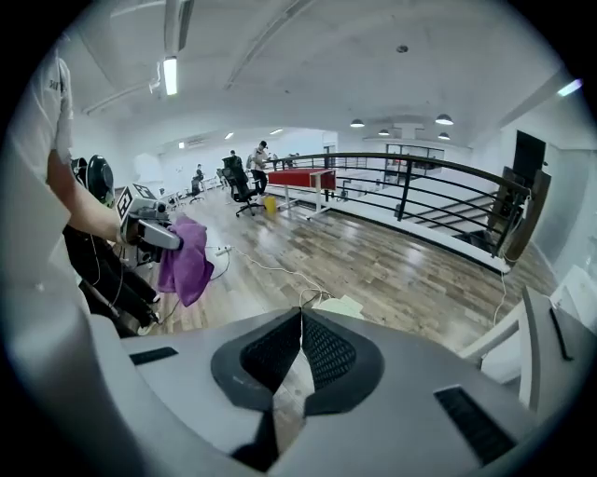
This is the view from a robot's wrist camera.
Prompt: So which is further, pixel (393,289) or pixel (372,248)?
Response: Pixel (372,248)

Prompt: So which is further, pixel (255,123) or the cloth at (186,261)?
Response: Pixel (255,123)

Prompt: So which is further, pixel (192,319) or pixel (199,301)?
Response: Pixel (199,301)

